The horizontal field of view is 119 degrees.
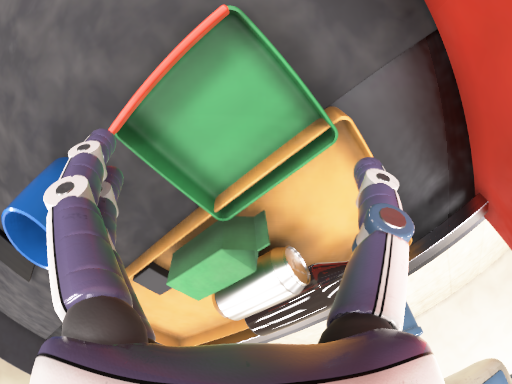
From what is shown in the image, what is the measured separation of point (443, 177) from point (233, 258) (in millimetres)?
282

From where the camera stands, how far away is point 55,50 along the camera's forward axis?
0.456ft

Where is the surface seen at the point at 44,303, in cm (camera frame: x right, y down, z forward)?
(-50.7, 26.7, 39.0)

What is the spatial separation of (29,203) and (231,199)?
0.576 feet

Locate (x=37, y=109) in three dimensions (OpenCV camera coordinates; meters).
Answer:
(-0.217, -0.082, 0.166)

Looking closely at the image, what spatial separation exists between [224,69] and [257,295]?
0.748 feet

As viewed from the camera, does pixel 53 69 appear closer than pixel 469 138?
Yes

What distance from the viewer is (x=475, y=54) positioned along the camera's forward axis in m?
0.121

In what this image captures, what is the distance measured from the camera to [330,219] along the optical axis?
0.907 ft

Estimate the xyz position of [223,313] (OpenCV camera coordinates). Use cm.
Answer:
(-4.0, 15.1, 27.8)

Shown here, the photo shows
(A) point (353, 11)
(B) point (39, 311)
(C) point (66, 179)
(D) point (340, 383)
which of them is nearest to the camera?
(D) point (340, 383)

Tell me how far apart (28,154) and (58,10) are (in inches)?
6.30

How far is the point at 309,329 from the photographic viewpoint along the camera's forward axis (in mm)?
2475

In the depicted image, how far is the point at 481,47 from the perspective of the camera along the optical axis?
0.357 feet

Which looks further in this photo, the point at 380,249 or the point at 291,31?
the point at 291,31

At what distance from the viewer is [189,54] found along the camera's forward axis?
0.158m

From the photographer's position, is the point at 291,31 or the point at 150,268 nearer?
the point at 291,31

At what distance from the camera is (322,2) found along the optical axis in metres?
0.144

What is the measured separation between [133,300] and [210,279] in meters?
0.190

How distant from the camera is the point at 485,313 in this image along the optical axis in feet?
6.768

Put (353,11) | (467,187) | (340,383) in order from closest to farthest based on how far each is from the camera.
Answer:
1. (340,383)
2. (353,11)
3. (467,187)

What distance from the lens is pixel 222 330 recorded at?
407mm
